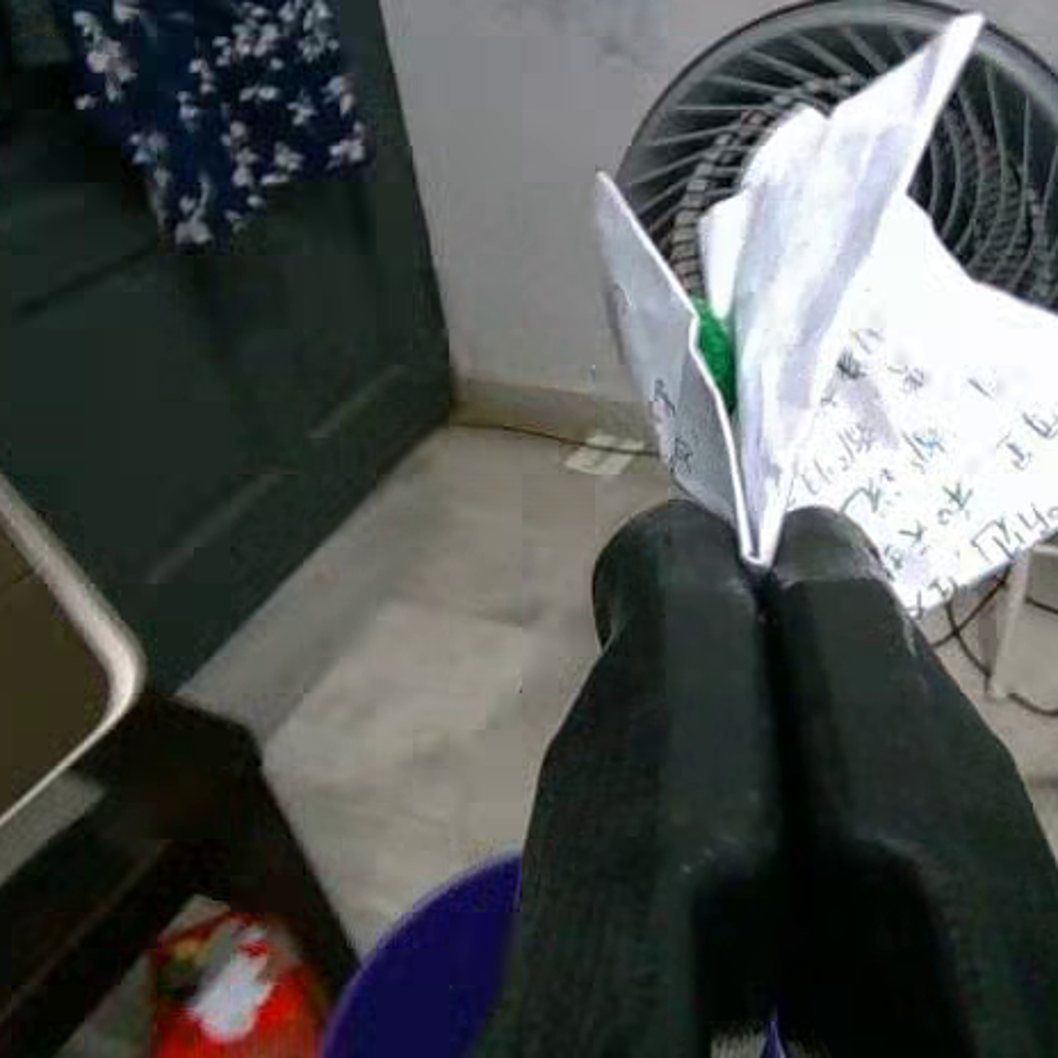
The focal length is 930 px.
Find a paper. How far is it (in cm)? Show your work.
Location: (920, 402)
Edge pixels: (764, 144), (1012, 556)
Apparent size = √((1012 - 764)² + (556 - 144)²) = 481 px
Real size ≈ 6.2 cm
Distance from the camera = focal length · real size / apparent size = 930 · 6.2 / 481 = 12.0 cm
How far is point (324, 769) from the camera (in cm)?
100.7
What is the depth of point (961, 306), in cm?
11.9
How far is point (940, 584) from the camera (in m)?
0.117
